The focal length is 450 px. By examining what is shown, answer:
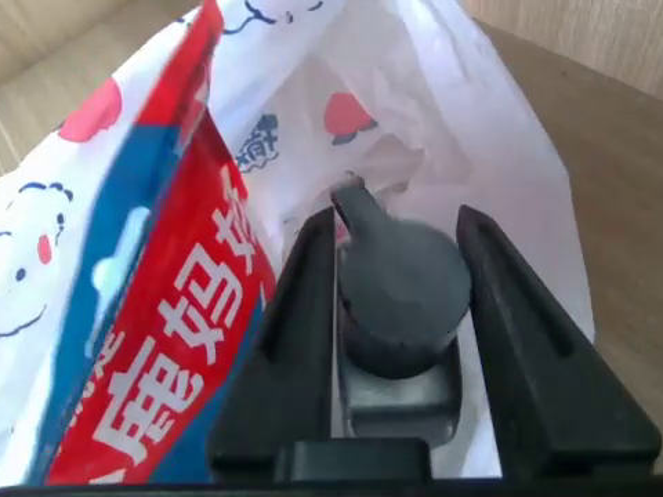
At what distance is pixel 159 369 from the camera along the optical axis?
0.138 metres

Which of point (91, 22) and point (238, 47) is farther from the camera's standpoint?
point (91, 22)

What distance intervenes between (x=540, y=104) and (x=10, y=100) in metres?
0.492

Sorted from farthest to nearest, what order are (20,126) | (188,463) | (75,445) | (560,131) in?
(20,126), (560,131), (188,463), (75,445)

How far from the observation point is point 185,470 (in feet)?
0.521

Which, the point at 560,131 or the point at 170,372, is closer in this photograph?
the point at 170,372

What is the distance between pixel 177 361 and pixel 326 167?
135 mm

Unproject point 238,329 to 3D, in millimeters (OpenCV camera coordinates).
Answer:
(-32, 28, 161)

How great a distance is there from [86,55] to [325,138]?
37.2cm

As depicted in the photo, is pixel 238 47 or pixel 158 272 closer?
pixel 158 272

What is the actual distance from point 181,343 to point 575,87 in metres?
0.299

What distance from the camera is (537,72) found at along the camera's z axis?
31.1cm

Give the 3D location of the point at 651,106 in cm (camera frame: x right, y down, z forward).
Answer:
(20.6, -9.1, 27.7)

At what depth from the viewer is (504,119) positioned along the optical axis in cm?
17.0

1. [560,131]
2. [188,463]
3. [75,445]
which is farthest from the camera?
[560,131]

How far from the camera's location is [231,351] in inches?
6.27

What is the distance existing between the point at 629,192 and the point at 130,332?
26.4 cm

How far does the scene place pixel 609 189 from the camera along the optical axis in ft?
0.830

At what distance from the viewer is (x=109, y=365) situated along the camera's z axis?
0.407ft

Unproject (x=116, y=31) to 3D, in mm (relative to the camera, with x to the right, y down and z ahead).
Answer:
(-224, -229, 484)

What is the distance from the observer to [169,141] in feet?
0.334

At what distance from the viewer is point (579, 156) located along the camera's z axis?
0.882ft

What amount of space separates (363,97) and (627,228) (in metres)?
0.161
